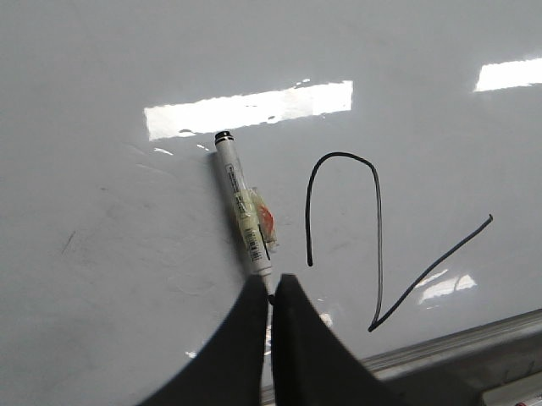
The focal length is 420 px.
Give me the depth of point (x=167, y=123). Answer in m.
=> Around 0.326 metres.
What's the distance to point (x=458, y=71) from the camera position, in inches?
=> Somewhere near 17.1 inches.
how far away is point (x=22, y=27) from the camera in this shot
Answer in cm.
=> It's 30.9 centimetres away.
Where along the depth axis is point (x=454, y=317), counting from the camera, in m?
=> Maybe 0.346 metres.
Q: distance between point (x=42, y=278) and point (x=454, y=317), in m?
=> Around 0.311 metres, point to point.
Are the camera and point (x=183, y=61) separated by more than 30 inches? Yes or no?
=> no
